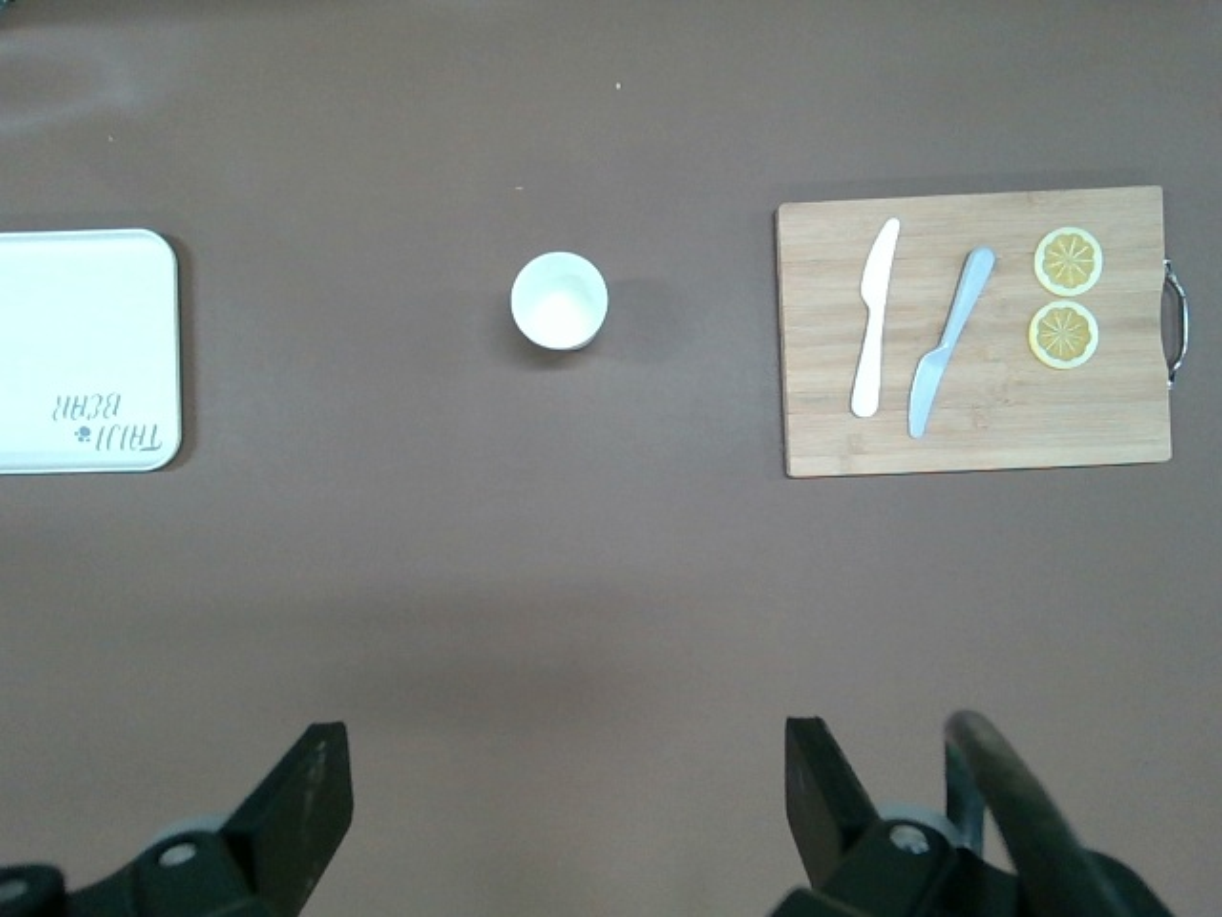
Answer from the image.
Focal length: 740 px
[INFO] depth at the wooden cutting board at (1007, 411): 25.1 in
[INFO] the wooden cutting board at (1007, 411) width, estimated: 12.9 in
